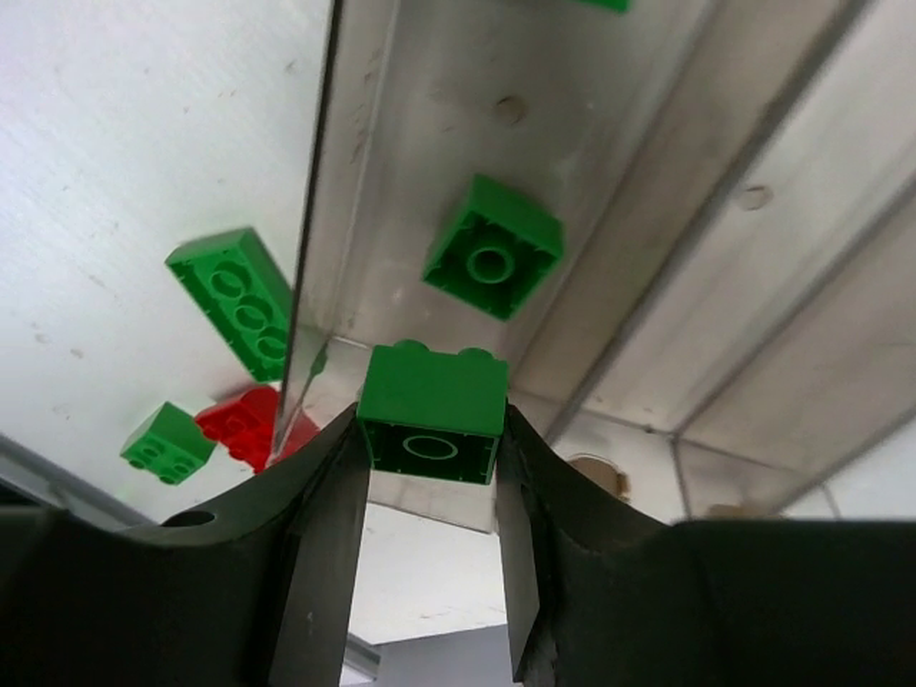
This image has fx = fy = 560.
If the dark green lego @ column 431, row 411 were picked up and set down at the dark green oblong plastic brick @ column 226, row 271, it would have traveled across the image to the left.
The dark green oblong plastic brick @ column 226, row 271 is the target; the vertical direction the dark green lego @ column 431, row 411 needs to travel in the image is up.
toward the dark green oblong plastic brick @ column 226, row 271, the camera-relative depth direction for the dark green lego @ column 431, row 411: farther
